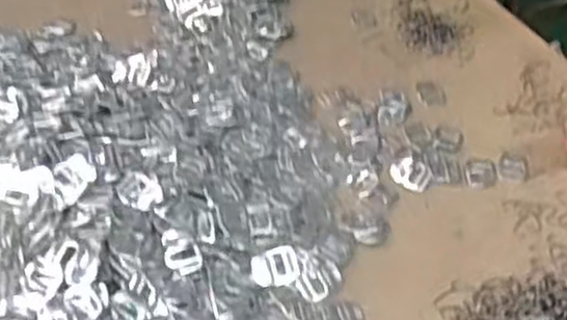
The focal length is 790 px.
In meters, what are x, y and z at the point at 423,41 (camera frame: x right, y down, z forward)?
(0.169, -0.143, 0.954)

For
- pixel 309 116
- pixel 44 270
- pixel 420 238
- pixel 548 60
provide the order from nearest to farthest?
pixel 44 270 < pixel 420 238 < pixel 309 116 < pixel 548 60

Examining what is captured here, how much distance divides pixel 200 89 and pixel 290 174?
0.478 ft

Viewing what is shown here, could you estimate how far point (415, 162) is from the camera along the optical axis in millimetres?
791

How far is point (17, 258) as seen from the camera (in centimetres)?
59.8

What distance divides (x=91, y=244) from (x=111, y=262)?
0.021m

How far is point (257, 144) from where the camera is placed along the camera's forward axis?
31.07 inches

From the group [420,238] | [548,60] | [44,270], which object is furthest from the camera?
[548,60]

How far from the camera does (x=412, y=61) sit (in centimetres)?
92.6

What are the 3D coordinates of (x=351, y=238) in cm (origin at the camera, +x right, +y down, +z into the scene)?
(6.2, 7.1, 71.1)

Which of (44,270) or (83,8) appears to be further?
(83,8)

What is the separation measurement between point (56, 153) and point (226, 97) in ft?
0.692

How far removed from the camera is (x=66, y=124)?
0.714 m

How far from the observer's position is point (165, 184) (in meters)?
0.700

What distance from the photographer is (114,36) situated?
961mm

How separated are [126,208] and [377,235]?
0.226 metres

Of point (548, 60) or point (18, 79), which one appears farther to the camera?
point (548, 60)

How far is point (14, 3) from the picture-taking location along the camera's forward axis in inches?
40.13

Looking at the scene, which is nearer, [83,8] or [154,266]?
[154,266]

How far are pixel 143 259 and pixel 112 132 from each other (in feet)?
0.494

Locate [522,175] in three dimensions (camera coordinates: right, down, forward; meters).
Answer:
(0.241, 0.015, 0.783)

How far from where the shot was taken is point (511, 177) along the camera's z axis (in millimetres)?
783

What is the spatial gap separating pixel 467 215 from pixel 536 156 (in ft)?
0.426
